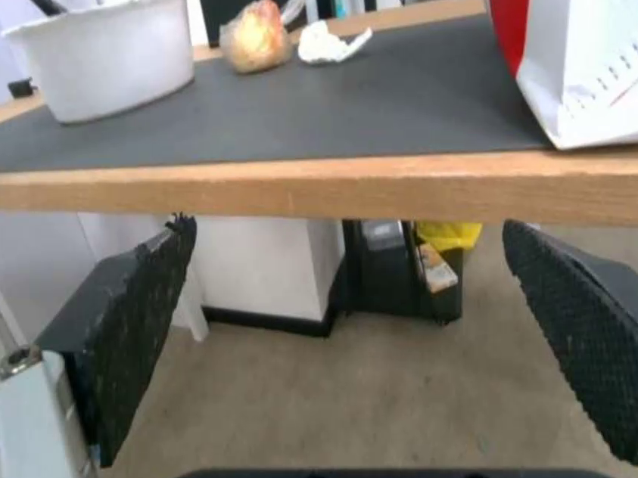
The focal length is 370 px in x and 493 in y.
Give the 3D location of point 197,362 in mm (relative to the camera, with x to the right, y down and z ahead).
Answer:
(-467, 358, 1435)

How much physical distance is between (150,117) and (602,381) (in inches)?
17.60

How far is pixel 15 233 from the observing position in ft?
3.755

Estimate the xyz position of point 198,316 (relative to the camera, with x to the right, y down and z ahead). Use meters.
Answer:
(-0.484, 0.234, 1.496)

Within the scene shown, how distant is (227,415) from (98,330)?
1278mm

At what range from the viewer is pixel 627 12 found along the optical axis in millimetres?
161

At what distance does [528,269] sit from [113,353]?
0.376 ft

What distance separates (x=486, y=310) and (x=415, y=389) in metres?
0.367

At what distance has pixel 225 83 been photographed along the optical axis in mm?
483

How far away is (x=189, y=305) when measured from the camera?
1.456 metres

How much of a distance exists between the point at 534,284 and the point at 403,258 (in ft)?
4.486

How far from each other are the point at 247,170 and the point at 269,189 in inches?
0.85

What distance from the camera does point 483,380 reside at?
44.44 inches

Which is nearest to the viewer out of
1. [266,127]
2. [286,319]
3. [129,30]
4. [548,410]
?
[266,127]

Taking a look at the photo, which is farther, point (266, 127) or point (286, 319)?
point (286, 319)

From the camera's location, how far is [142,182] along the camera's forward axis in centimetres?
28.0

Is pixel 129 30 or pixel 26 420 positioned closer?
pixel 26 420

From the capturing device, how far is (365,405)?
1.175m

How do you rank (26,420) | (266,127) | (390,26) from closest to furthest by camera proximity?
1. (26,420)
2. (266,127)
3. (390,26)

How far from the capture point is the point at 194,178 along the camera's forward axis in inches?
10.28

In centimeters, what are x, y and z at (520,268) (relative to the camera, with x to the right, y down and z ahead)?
(6.4, 0.7, 11.6)

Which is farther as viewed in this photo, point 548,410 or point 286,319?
point 286,319

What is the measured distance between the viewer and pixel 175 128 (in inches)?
14.45
